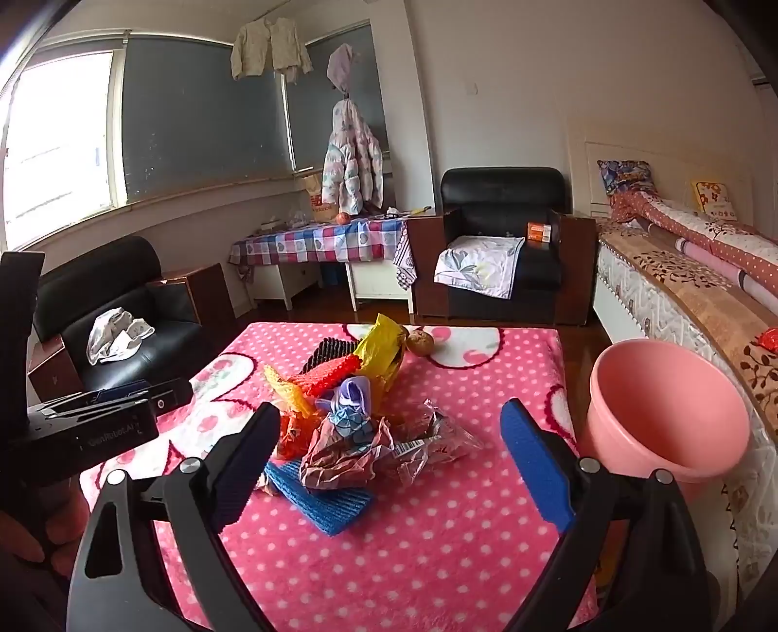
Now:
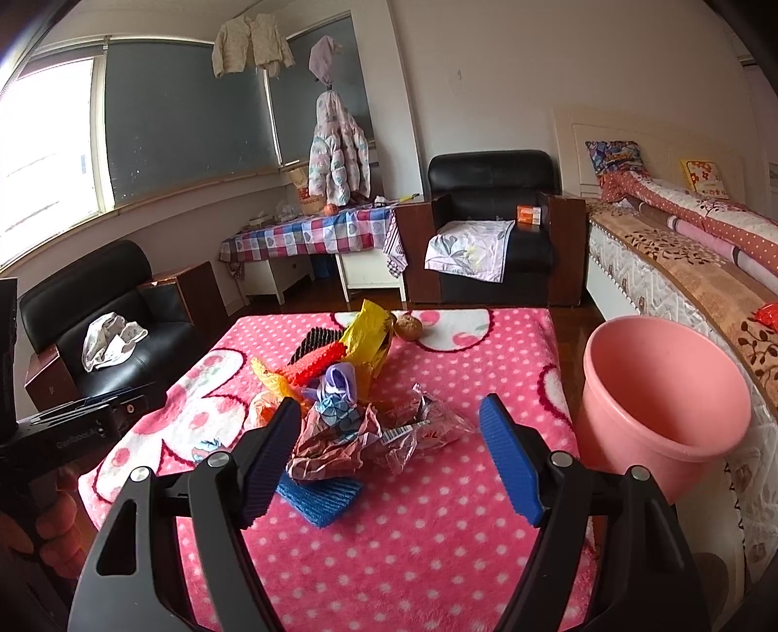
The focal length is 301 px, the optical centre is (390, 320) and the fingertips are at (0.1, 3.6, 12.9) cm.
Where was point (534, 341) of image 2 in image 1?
[542, 361]
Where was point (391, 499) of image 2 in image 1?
[400, 510]
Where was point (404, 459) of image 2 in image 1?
[415, 472]
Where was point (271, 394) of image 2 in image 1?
[284, 402]
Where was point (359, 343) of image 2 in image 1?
[373, 356]
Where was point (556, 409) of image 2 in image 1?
[562, 429]
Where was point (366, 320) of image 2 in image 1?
[380, 334]
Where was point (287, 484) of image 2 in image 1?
[299, 492]
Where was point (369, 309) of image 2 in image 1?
[384, 323]
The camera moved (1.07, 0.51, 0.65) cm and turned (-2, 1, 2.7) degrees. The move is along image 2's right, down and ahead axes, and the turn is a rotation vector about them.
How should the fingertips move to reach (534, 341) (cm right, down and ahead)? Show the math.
Same point in image 1: (542, 361)
Lens distortion: too large to triangulate
Estimated depth: about 33.0 cm
Right of the camera: about 17.2 cm
Down from the camera: about 2.5 cm
Offset = (right, down, depth) - fingertips = (17.2, 2.5, 33.0) - (0.1, 3.6, 12.9) = (17.1, -1.1, 20.1) cm
If I closed now, would that point be between the fingertips? no
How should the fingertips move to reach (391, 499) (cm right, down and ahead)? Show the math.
Same point in image 1: (400, 510)
Lens distortion: too large to triangulate
Estimated depth: about 19.9 cm
Right of the camera: about 0.1 cm
Down from the camera: about 13.5 cm
Offset = (right, down, depth) - fingertips = (0.1, 13.5, 19.9) - (0.1, 3.6, 12.9) = (0.0, 9.9, 7.0) cm
If I closed now, would that point be between the fingertips? no
